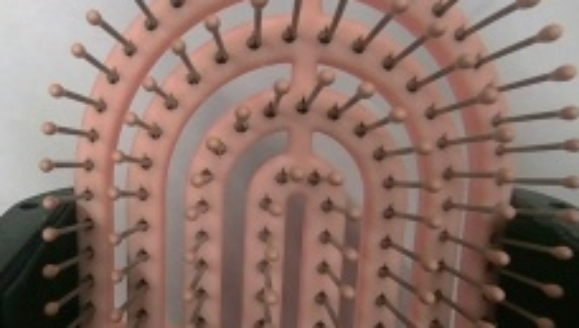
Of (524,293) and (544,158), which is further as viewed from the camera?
(544,158)

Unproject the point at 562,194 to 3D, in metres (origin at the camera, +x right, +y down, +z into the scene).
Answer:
(0.063, 0.007, 0.134)

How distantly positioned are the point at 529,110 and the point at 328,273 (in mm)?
78

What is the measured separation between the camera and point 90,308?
0.08 meters

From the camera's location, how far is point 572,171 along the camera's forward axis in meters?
0.14

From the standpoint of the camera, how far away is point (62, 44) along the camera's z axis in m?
0.14

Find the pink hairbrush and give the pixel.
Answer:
[300,245]

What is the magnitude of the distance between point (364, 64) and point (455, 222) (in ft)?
0.09

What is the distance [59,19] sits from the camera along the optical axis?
0.451 ft

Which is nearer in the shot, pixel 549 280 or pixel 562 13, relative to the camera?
pixel 549 280

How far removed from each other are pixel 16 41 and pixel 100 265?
3.19 inches

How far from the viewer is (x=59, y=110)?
0.438 ft

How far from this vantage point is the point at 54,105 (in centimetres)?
13.4

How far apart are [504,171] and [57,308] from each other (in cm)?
6.8

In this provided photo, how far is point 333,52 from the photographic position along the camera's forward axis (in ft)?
0.26

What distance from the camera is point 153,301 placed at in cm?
8.4

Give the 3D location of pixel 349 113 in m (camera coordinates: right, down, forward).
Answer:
(0.009, -0.007, 0.084)
